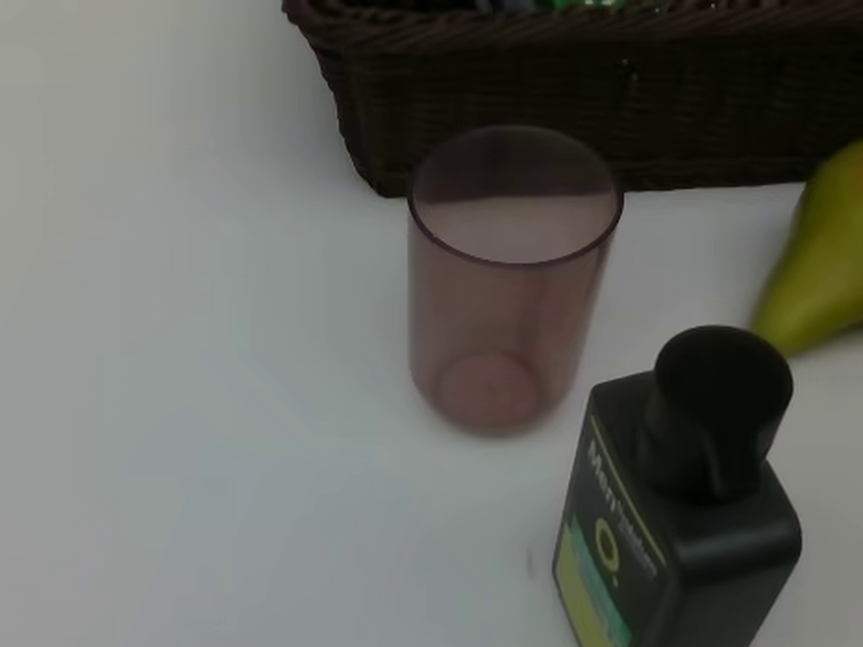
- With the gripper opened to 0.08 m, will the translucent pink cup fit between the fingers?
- Yes
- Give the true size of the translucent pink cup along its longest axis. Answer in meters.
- Estimated 0.106 m.
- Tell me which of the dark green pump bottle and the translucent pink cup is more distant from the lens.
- the translucent pink cup
